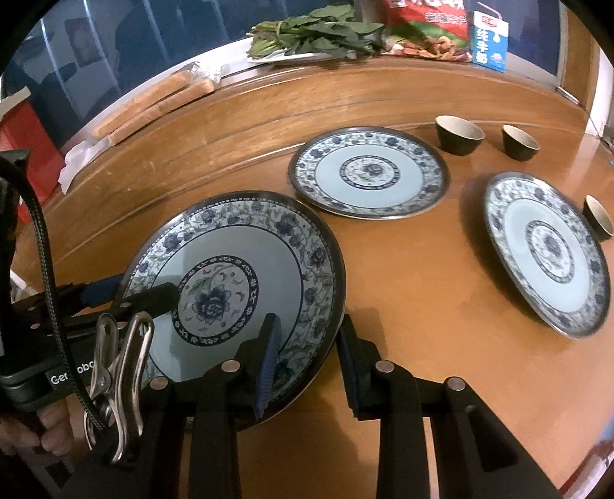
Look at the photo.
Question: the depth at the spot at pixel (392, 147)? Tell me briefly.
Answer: The distance between the lens and the spot at pixel (392, 147) is 0.232 m.

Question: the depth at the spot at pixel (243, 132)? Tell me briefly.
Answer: The distance between the lens and the spot at pixel (243, 132) is 0.231 m.

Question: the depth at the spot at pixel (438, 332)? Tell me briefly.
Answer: The distance between the lens and the spot at pixel (438, 332) is 0.124 m.

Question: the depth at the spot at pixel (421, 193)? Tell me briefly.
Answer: The distance between the lens and the spot at pixel (421, 193) is 0.185 m.

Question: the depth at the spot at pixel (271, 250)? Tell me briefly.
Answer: The distance between the lens and the spot at pixel (271, 250) is 0.158 m.

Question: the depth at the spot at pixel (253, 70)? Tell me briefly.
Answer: The distance between the lens and the spot at pixel (253, 70) is 0.227 m.

